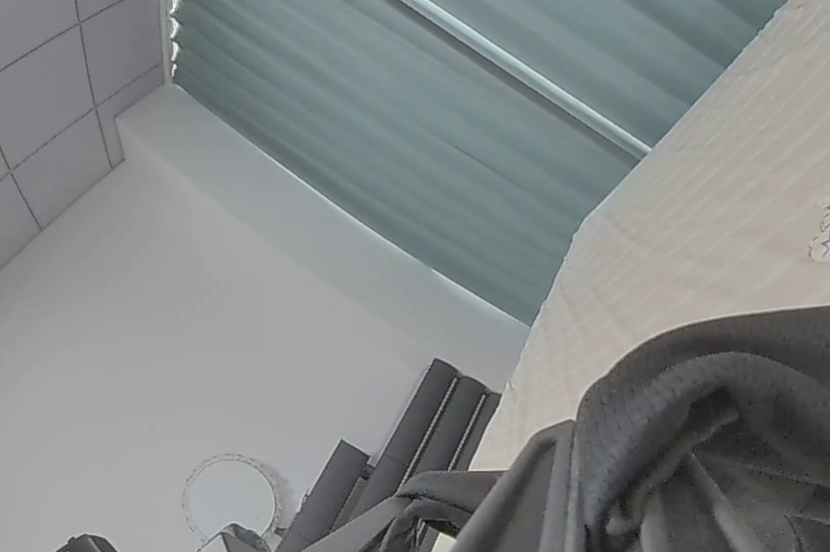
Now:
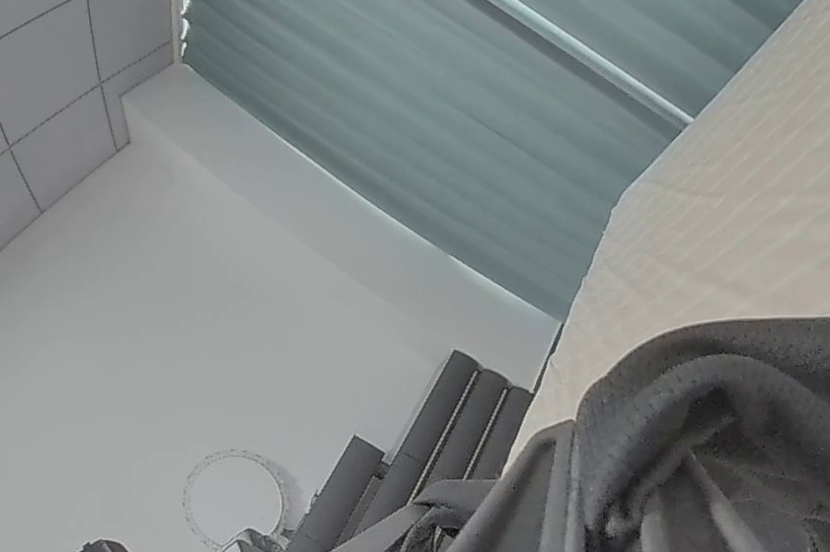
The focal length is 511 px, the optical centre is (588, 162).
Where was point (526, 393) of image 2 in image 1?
[498, 401]
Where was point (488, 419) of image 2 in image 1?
[467, 421]
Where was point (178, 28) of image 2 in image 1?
[168, 50]
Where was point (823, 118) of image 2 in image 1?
[727, 190]
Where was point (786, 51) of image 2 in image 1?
[718, 107]
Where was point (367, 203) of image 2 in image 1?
[352, 218]
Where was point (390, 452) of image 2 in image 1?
[375, 455]
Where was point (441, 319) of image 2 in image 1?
[423, 329]
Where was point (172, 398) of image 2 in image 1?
[170, 405]
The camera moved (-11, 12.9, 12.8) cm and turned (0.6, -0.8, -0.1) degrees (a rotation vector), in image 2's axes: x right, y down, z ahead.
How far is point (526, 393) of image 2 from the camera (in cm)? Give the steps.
Same point in image 1: (498, 401)
Lens distortion: too large to triangulate
Estimated depth ≈ 250.2 cm
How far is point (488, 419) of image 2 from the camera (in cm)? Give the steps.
Same point in image 1: (467, 421)
Lens distortion: too large to triangulate
Estimated depth ≈ 236.8 cm
